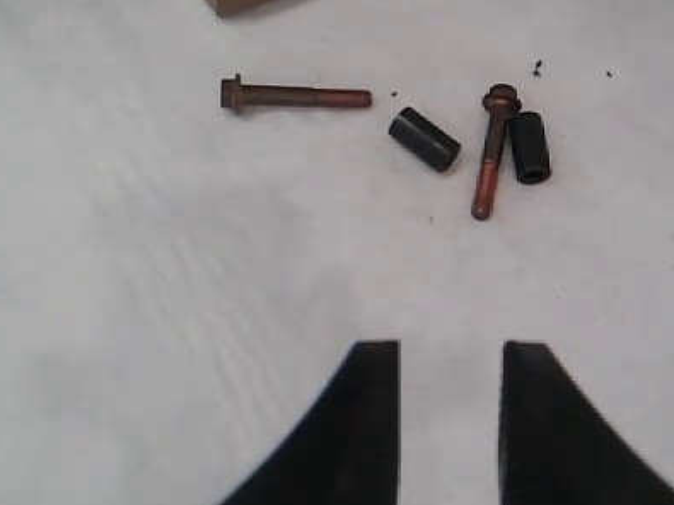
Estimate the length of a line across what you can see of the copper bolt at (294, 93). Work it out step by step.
Real span ≈ 7.5 cm
Edges: (220, 93), (371, 93)
Apparent span = 371 - 220 = 151 px
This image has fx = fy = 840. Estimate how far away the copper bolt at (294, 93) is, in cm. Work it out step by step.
Distance = focal length × real span / apparent span = 840 × 7.5 / 151 = 41.7 cm
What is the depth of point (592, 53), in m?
0.489
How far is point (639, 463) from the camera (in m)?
0.086
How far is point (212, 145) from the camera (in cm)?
41.8
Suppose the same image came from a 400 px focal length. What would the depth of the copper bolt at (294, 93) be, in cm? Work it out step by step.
Distance = focal length × real span / apparent span = 400 × 7.5 / 151 = 19.9 cm
